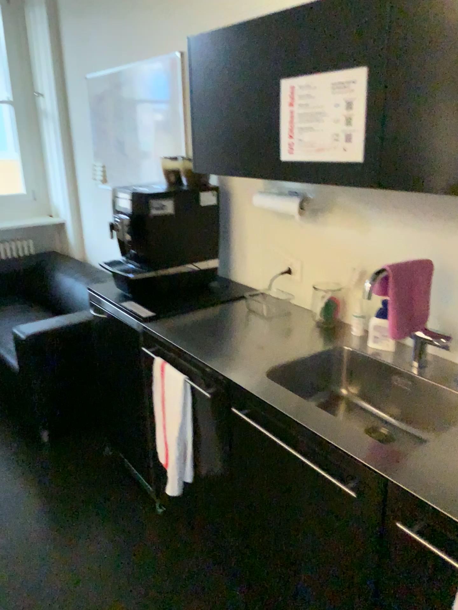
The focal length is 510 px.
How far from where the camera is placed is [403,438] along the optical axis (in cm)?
151

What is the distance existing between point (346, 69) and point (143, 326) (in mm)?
1155

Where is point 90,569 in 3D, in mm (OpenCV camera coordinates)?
(-526, 1039, 1943)

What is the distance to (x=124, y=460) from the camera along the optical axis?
253 cm

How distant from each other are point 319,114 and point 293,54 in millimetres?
186

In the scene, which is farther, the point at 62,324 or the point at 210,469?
the point at 62,324

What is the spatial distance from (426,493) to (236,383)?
0.63 metres

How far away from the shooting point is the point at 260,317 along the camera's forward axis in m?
2.02

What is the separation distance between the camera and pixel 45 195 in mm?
4352

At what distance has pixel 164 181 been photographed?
241cm

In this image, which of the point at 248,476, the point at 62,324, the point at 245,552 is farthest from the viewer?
the point at 62,324

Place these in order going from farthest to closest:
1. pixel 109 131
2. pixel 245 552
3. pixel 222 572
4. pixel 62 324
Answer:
1. pixel 109 131
2. pixel 62 324
3. pixel 222 572
4. pixel 245 552

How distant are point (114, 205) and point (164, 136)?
32.4 inches

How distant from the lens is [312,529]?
4.23ft

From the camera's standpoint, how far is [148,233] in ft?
7.09

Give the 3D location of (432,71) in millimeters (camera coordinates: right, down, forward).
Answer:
(419, -467, 1045)

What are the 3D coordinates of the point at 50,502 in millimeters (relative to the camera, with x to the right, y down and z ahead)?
(-807, 928, 2303)

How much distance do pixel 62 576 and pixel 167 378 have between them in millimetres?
899

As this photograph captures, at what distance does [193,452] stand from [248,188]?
1.13 m

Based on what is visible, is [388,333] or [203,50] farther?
[203,50]

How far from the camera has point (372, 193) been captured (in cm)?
157

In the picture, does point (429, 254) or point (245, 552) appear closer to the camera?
point (429, 254)

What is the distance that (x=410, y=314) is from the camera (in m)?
1.44
